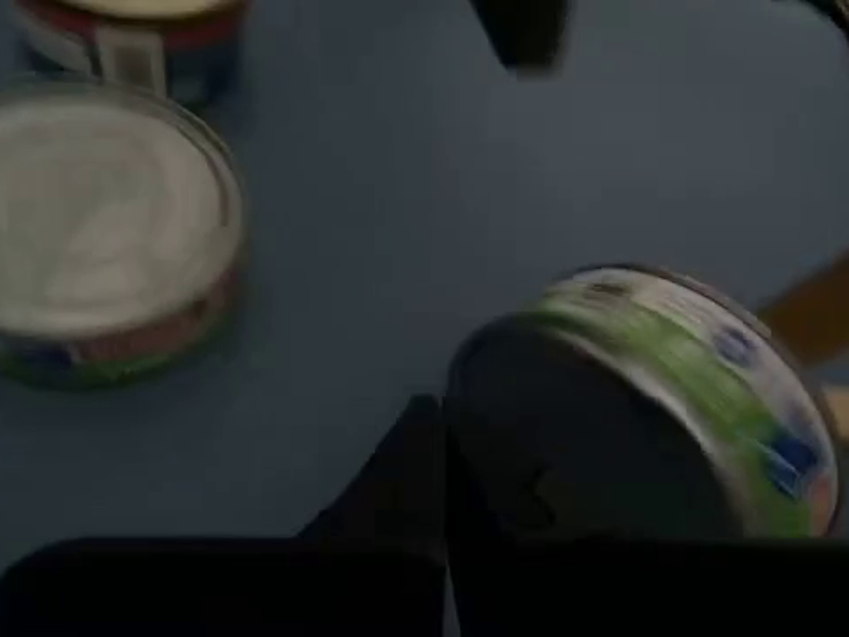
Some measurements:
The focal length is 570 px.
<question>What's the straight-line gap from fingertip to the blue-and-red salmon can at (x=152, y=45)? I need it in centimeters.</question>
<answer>15.7 centimeters</answer>
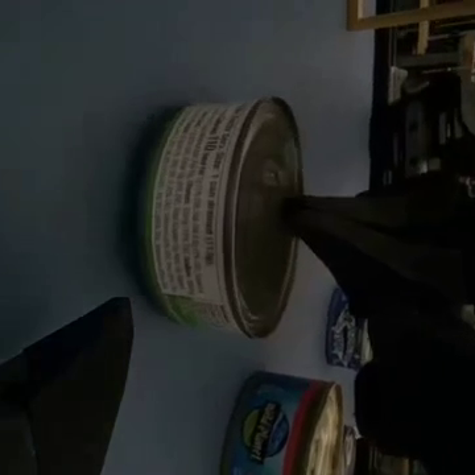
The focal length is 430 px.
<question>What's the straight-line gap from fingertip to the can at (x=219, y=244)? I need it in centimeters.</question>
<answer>3.1 centimeters</answer>
